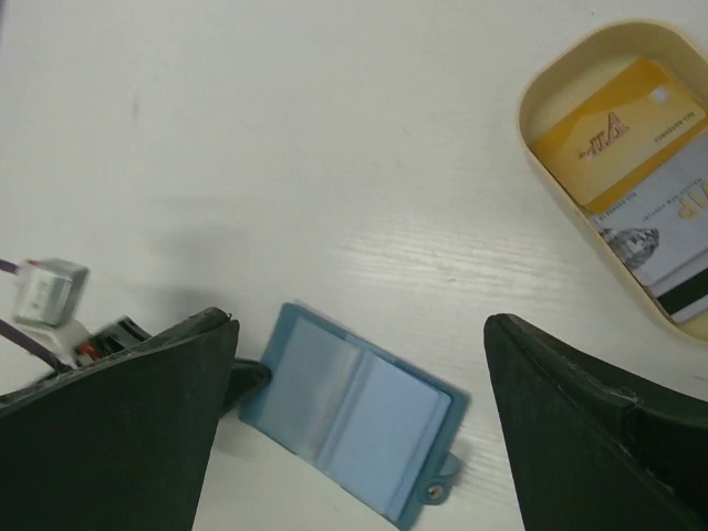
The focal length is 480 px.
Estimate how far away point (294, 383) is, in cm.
37.6
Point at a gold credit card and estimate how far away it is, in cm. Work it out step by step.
Location: (641, 116)
Edge pixels: (592, 95), (653, 170)
Size in pixels = sqrt((653 - 592)**2 + (170 - 95)**2) = 97 px
Actual size ~ 6.0 cm
Distance = focal length * actual size / size in pixels = 480 * 6.0 / 97 = 29.7 cm
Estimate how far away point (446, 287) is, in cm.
33.7
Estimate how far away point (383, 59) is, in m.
0.374
